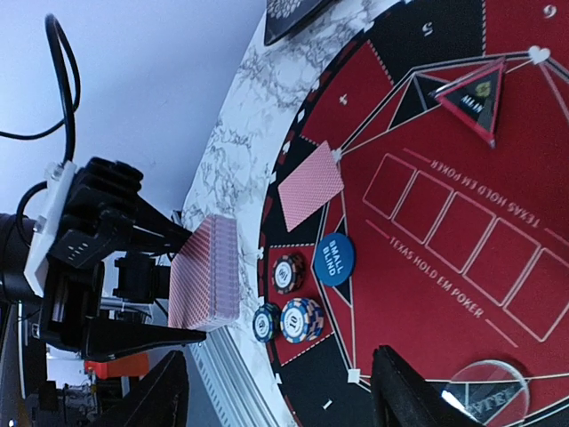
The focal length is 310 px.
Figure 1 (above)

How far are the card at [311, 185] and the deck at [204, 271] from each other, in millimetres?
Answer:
183 millimeters
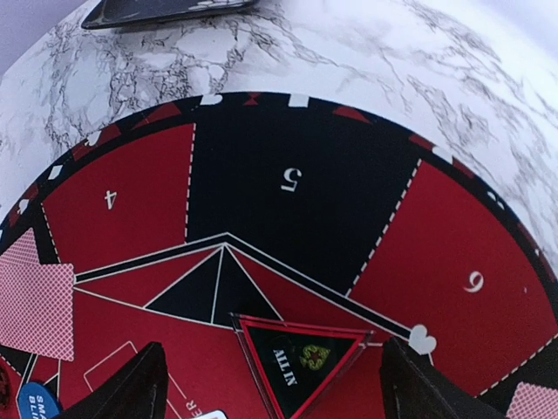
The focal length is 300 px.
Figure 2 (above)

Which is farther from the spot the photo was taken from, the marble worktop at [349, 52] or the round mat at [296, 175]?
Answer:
the marble worktop
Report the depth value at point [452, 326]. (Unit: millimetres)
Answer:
126 millimeters
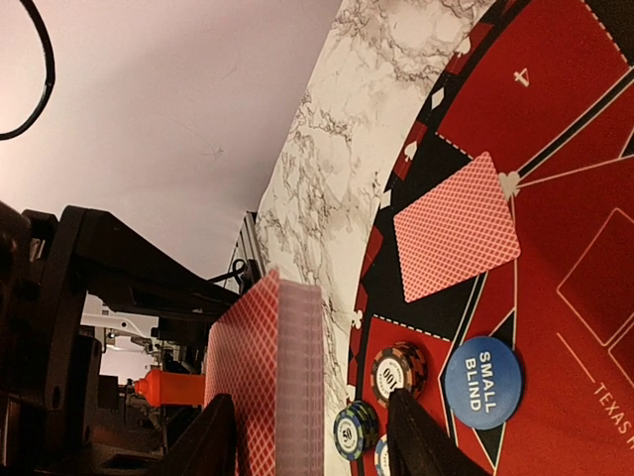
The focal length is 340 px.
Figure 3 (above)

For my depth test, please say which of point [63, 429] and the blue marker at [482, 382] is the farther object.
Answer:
the blue marker at [482, 382]
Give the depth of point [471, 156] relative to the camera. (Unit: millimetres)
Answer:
182 millimeters
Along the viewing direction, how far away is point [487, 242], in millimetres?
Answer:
163 millimeters
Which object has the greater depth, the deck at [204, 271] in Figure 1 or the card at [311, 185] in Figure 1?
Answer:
the card
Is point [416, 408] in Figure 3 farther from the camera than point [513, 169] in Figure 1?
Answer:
no
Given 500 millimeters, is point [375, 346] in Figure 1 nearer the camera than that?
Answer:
yes
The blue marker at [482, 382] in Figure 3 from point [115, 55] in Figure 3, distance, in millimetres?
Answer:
567 millimeters
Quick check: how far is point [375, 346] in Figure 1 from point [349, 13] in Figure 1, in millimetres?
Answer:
364 millimeters
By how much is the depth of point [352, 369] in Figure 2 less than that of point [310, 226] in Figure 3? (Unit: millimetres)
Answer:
242 millimeters
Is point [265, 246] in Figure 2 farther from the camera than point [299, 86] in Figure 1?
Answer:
no
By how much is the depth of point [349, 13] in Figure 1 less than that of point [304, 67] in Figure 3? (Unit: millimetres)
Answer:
164 millimeters
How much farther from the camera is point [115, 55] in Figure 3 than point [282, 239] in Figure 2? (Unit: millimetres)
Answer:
250 millimeters
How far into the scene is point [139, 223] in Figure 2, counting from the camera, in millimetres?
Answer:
167 millimeters
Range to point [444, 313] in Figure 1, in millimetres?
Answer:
182 millimeters
